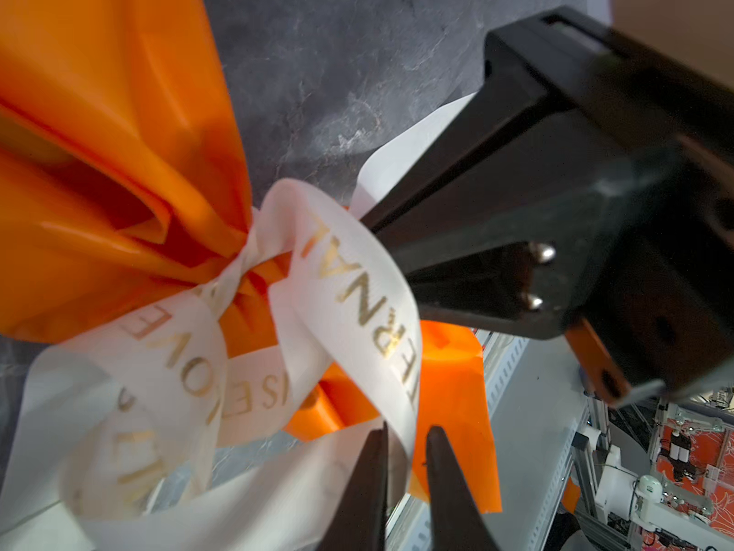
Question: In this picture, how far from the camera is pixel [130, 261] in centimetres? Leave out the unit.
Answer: 8.4

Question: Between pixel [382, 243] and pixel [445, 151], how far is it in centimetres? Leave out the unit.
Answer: 2.7

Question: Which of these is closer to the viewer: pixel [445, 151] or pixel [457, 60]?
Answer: pixel [445, 151]

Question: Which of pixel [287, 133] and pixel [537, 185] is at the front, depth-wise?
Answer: pixel [537, 185]

